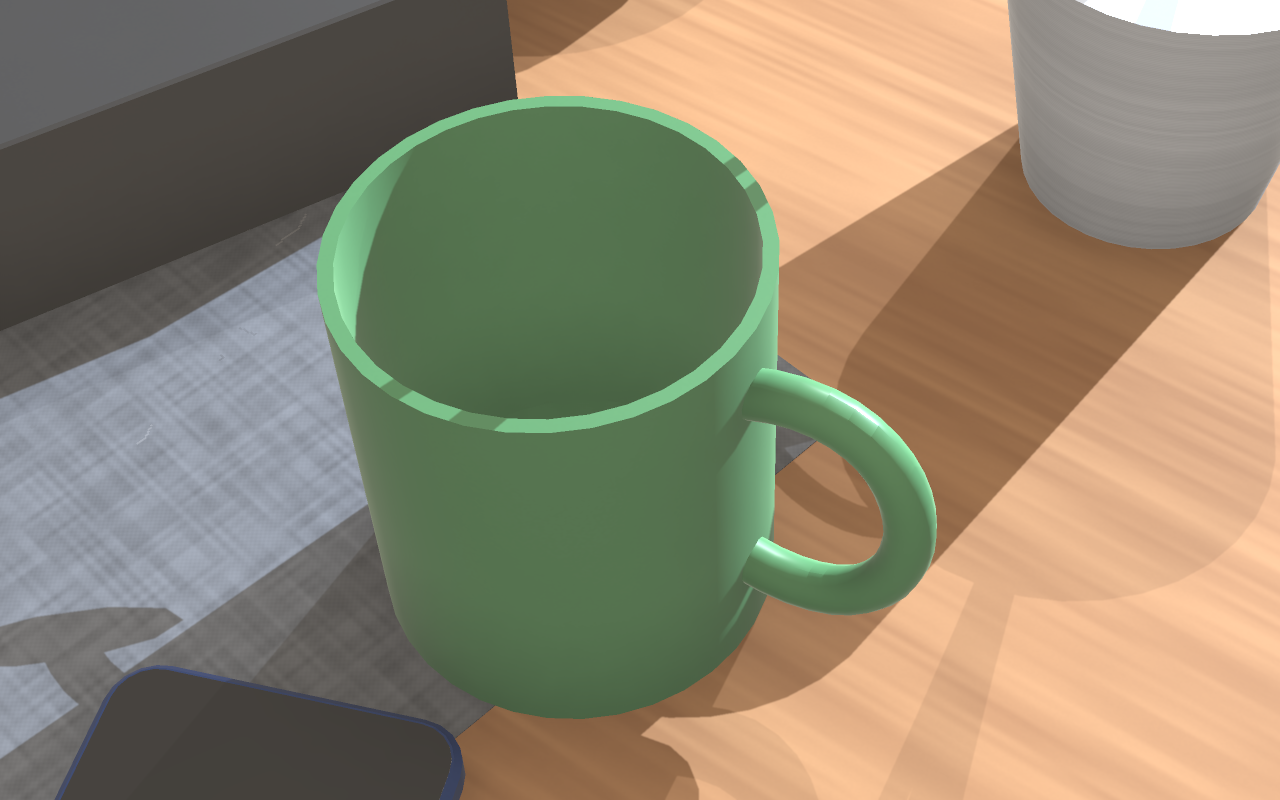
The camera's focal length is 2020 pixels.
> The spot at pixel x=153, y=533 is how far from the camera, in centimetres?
44.5
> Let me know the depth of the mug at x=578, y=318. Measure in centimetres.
43.8
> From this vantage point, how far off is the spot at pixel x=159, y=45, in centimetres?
46.8
